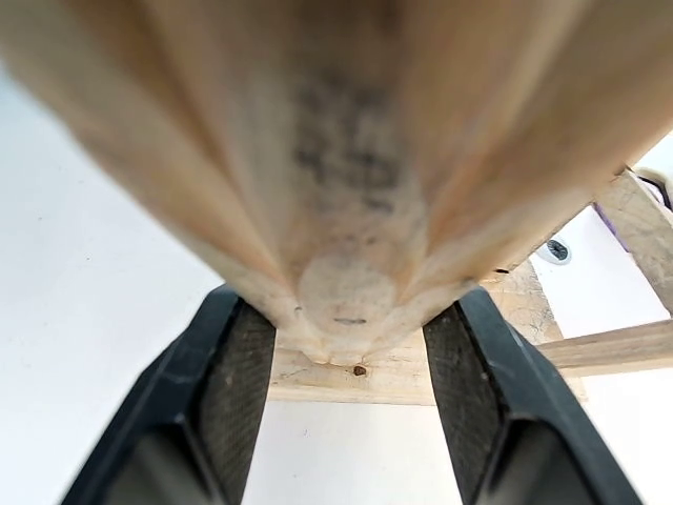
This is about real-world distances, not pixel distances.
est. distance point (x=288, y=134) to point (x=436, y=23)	0.7 inches
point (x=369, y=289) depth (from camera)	2.3 inches
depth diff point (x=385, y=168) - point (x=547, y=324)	-7.1 inches
